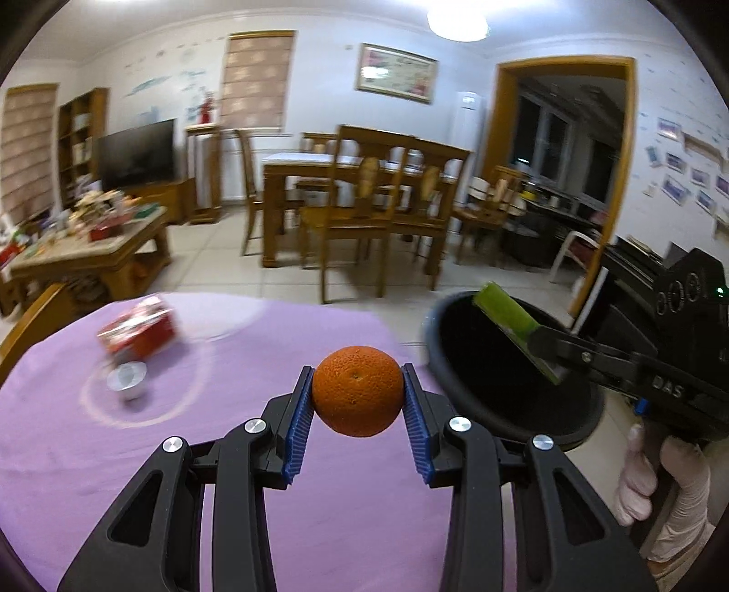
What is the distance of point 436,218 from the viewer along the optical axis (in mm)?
1952

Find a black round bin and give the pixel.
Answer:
(510, 378)

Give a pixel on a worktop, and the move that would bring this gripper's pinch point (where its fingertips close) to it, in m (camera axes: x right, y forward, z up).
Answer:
[326, 516], offset (-0.021, 0.019, -0.108)

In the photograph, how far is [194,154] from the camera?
2.467 m

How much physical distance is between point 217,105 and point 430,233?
297.1 centimetres

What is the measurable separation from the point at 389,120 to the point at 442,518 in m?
3.753

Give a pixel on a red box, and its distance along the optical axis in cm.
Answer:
(138, 329), 22.5 cm

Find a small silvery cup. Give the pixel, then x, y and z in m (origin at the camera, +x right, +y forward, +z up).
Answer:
(127, 380), at (-0.216, 0.191, -0.070)

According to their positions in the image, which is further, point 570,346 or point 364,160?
point 364,160

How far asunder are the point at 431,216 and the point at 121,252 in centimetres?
210.0

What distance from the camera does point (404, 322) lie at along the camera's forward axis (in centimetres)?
163.5

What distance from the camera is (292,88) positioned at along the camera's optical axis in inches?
99.88

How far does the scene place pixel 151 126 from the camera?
2.024m

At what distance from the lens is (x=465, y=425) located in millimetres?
73

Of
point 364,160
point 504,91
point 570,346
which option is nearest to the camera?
point 570,346

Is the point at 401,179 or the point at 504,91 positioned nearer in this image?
the point at 401,179

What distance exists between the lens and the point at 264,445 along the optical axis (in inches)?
2.82

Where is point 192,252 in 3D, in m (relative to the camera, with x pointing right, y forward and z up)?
(-1.414, 2.075, 0.448)

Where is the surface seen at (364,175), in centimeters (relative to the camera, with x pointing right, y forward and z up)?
(3.1, 136.6, 68.4)

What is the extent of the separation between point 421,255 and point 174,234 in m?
2.507

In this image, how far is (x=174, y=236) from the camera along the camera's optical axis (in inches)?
92.53
